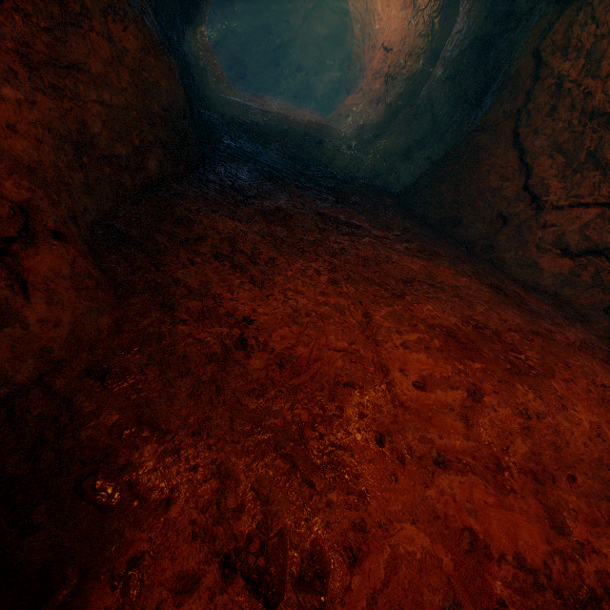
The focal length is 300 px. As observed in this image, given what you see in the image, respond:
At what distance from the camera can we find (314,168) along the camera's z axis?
5.39 m

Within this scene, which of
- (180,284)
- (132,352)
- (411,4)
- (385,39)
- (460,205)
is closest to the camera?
(132,352)

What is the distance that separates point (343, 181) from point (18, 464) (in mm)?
5042

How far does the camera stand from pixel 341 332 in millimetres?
2086

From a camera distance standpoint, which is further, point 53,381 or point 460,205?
point 460,205

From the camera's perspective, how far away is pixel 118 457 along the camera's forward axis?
3.71 feet

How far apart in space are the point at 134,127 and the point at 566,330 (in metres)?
4.32

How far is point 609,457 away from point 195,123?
529cm

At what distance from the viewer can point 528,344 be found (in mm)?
2434

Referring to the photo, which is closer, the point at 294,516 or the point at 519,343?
the point at 294,516

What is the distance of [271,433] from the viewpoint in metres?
1.39

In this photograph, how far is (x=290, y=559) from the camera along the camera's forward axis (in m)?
1.07

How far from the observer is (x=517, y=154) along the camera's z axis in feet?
13.9

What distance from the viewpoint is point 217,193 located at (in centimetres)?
313

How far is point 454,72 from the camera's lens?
587 cm

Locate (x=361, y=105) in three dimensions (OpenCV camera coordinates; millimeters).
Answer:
(1886, -6639, 10141)

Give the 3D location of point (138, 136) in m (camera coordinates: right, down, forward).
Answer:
(-1.42, -1.44, 2.61)

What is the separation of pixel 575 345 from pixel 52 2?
4.57 metres

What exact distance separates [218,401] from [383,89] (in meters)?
10.3

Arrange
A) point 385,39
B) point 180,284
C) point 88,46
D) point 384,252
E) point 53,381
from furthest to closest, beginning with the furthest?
point 385,39 → point 384,252 → point 88,46 → point 180,284 → point 53,381

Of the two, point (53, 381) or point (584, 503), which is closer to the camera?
point (53, 381)

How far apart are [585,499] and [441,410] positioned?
0.77m

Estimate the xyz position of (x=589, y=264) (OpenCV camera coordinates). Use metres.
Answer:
(3.24, -0.46, 3.47)
